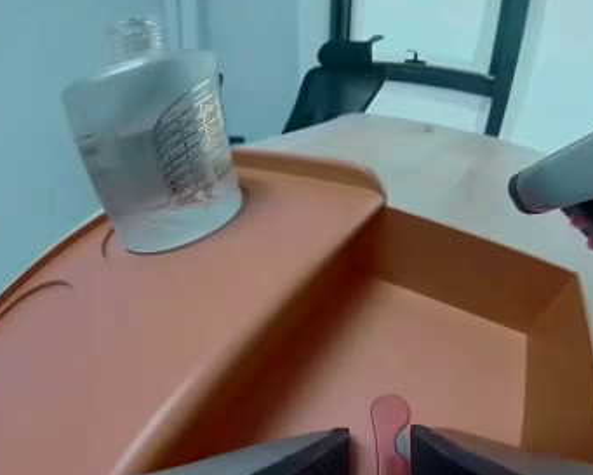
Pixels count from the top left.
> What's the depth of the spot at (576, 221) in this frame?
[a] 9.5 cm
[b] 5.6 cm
[a] 9.5 cm
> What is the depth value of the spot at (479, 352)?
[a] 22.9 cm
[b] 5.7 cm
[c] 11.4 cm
[c] 11.4 cm
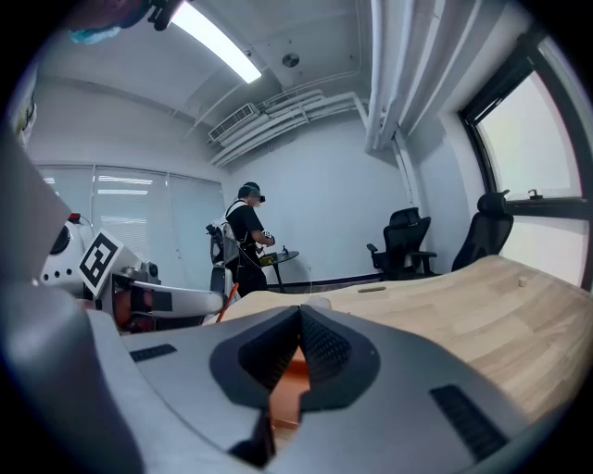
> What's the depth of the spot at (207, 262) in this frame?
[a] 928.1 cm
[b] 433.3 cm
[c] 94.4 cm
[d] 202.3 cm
[d] 202.3 cm
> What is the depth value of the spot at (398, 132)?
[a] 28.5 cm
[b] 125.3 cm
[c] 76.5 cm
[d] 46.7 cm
[b] 125.3 cm
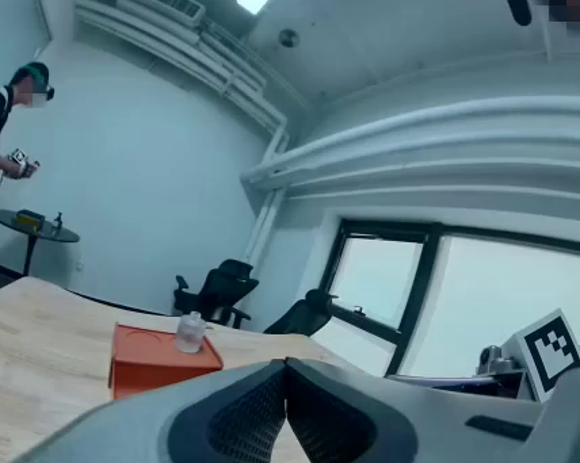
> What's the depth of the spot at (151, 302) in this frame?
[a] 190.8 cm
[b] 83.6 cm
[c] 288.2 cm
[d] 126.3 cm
[a] 190.8 cm
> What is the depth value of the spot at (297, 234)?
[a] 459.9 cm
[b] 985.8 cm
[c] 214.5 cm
[c] 214.5 cm
